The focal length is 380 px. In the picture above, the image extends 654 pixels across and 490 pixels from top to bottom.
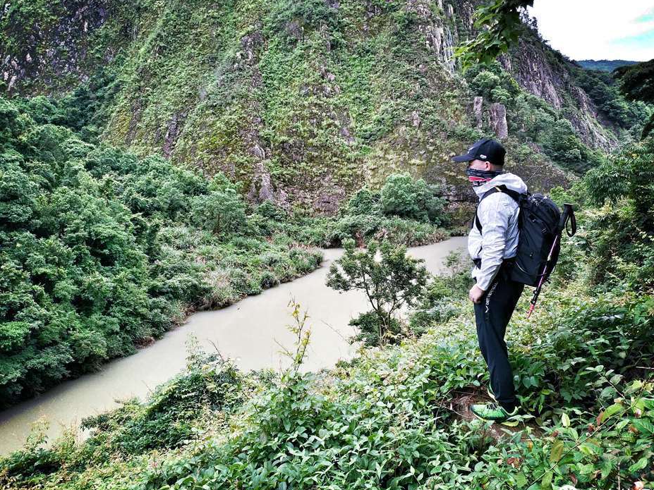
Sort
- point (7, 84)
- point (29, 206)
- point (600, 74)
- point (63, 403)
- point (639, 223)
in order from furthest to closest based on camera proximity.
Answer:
point (600, 74) → point (7, 84) → point (29, 206) → point (63, 403) → point (639, 223)

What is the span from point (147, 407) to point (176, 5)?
46709 millimetres

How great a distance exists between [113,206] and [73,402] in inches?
323

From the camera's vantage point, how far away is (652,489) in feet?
4.13

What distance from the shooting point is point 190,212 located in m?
21.2

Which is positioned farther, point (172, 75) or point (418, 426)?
point (172, 75)

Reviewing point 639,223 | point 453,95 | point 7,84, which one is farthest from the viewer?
point 7,84

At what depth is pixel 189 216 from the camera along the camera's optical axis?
21.1 meters

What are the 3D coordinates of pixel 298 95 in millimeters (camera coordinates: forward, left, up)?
(33770, 2540, 13280)

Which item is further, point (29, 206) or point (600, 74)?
point (600, 74)

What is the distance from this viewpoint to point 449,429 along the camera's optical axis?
230 centimetres

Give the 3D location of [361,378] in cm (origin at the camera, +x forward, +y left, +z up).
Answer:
(297, -27, -104)

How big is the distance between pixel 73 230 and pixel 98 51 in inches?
1664

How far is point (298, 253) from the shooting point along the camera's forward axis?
67.1 ft

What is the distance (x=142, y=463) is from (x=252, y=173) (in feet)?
87.6

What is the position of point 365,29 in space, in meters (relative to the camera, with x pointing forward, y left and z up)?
(38.12, -3.83, 21.53)

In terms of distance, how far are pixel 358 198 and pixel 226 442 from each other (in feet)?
84.4

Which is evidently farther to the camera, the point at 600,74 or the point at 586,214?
the point at 600,74

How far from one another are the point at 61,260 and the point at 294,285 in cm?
948

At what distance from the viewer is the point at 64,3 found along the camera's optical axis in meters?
43.5

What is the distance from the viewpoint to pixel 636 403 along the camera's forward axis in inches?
56.1

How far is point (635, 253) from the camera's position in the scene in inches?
201

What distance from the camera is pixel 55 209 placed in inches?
425
